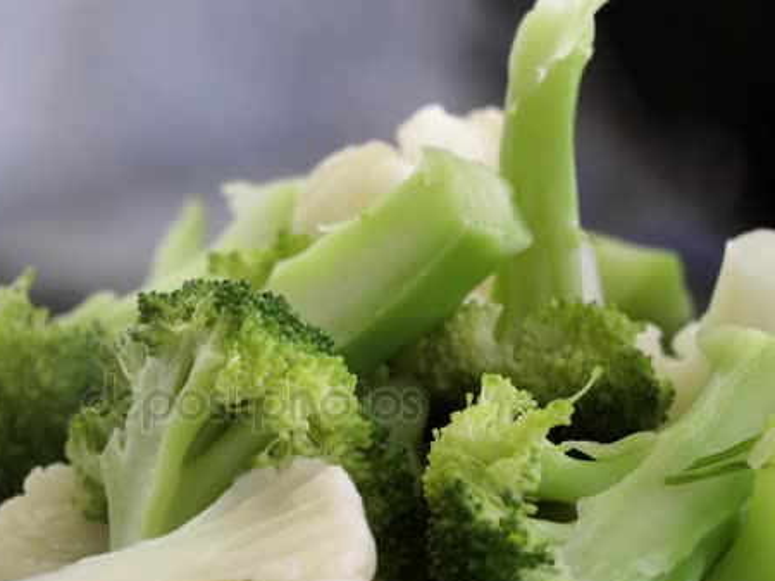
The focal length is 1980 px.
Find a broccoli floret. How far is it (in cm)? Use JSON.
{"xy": [214, 406], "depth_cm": 27.6}
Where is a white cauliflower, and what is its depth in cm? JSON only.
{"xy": [390, 164], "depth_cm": 34.6}
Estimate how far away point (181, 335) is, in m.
0.28
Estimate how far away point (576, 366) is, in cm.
30.1
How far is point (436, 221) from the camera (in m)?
0.30
